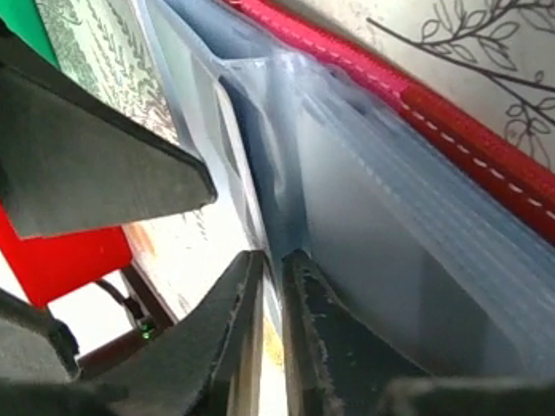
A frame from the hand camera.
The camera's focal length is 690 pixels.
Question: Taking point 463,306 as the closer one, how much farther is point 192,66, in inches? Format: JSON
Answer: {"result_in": 2.0}

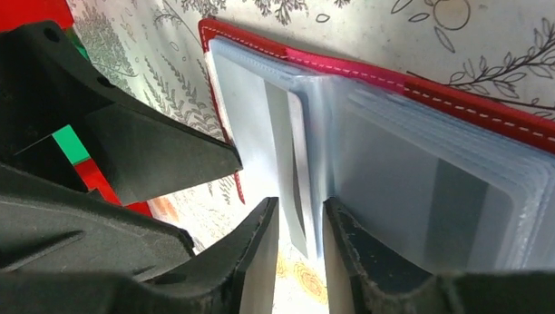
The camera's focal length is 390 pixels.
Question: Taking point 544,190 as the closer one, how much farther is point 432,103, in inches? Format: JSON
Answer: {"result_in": 0.9}

